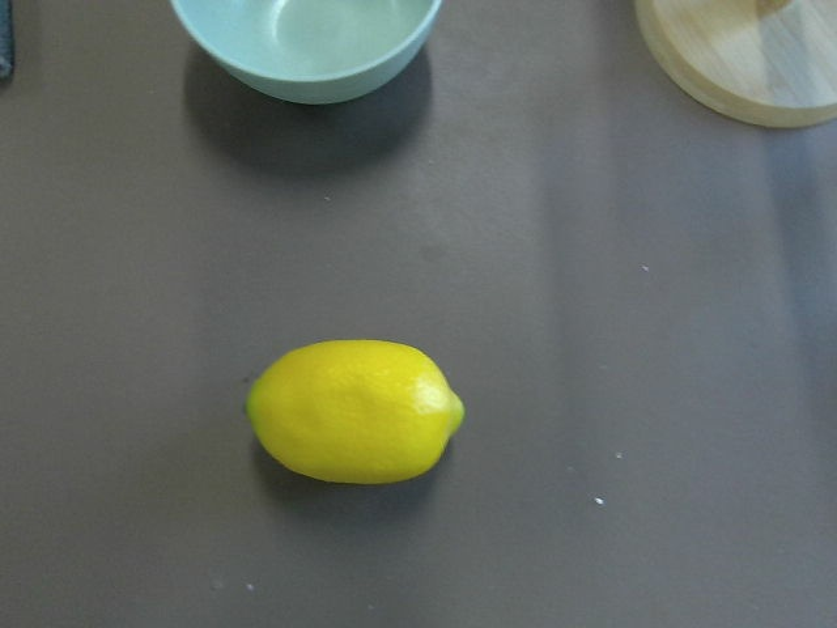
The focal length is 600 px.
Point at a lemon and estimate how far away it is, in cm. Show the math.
Location: (347, 411)
Edges: (247, 412), (463, 412)
Size in pixels = 463 - 247 = 216 px
Real size ≈ 9.2 cm
Distance = focal length * real size / size in pixels = 600 * 9.2 / 216 = 25.6 cm
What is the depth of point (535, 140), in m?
0.328
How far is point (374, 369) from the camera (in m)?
0.242
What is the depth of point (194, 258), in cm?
31.1
